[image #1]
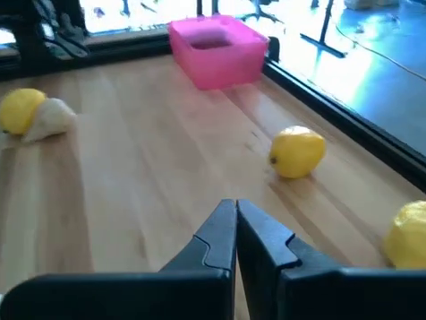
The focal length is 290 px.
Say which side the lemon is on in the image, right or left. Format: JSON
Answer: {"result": "left"}
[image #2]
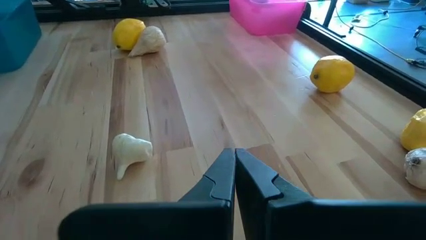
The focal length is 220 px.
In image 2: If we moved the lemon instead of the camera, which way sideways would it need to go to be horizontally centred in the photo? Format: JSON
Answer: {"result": "left"}
